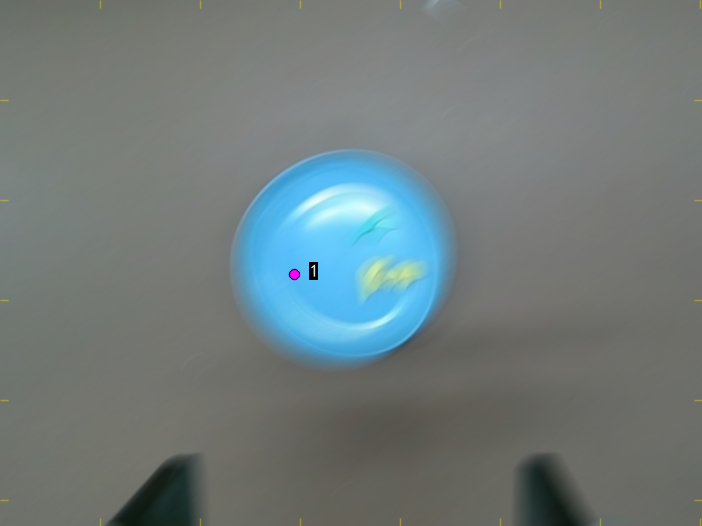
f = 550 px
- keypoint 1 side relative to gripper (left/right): left
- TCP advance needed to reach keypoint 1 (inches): 15
